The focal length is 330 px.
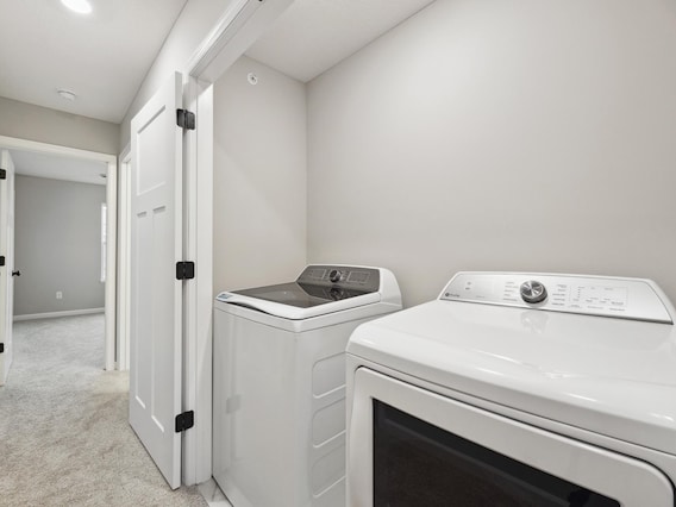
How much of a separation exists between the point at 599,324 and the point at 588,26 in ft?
3.36

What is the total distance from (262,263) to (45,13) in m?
1.78

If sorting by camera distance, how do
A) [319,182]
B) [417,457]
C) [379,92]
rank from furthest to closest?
[319,182] > [379,92] > [417,457]

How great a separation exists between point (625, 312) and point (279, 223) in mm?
1661

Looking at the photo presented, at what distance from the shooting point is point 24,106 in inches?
104

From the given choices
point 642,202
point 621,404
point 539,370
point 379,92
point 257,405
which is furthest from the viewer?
point 379,92

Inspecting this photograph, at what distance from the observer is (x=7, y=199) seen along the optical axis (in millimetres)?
2791

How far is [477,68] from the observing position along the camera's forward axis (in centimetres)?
145

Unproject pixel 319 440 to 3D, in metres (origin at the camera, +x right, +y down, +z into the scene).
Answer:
(-0.07, 0.72, 1.25)

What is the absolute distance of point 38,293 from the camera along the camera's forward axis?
16.6 ft

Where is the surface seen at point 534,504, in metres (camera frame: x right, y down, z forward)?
(0.34, 0.44, 0.59)

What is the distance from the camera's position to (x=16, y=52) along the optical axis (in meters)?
2.00

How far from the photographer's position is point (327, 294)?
1595 millimetres

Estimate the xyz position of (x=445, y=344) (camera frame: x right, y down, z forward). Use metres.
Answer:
(0.24, 0.21, 0.75)

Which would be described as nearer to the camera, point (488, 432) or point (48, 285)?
point (488, 432)

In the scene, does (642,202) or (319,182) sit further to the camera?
(319,182)

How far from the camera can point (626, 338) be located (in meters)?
0.79

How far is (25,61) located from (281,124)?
1.78 m

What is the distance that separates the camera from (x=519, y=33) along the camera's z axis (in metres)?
1.33

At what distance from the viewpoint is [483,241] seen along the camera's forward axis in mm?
1441

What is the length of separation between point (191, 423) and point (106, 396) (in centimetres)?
145

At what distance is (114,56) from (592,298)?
285cm

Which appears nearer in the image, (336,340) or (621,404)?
(621,404)
